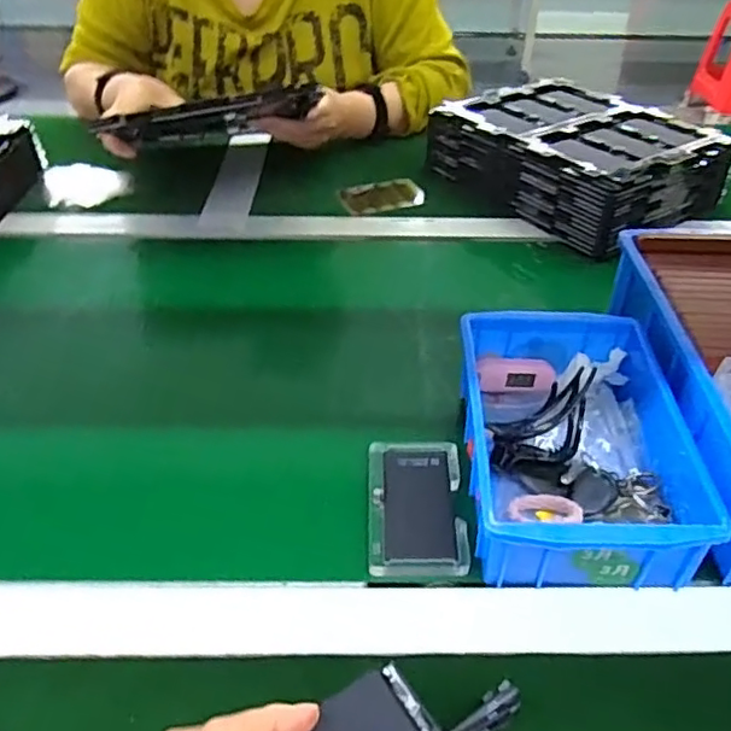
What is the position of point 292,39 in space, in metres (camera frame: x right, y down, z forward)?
(-0.100, -0.452, 0.957)

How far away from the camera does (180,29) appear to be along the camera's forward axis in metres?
0.93

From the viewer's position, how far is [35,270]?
783 mm

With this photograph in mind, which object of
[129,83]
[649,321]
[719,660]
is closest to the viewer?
[719,660]

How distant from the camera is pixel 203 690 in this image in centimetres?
36.5

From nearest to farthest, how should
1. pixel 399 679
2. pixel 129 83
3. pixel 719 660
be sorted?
pixel 399 679 < pixel 719 660 < pixel 129 83

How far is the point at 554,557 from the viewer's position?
384mm

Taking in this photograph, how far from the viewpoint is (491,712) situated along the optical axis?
0.33 metres

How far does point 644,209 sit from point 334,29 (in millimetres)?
515

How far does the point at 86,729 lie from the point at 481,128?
66.3 cm

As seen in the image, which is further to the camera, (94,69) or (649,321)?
(94,69)

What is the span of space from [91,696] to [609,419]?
0.37 m

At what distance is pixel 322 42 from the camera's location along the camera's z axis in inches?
37.53

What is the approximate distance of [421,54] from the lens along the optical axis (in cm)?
95.8

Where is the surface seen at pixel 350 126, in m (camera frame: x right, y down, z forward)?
(-0.018, -0.302, 0.868)

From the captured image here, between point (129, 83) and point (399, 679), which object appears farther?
point (129, 83)

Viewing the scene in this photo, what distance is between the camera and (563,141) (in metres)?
0.73

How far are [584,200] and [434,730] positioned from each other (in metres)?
0.52

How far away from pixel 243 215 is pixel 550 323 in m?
0.38

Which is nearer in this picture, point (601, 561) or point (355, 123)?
point (601, 561)

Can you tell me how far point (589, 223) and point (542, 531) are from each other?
0.41m

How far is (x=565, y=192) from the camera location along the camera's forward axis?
68.6cm

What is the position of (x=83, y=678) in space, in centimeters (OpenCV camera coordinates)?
(-14.7, 16.4, 36.8)
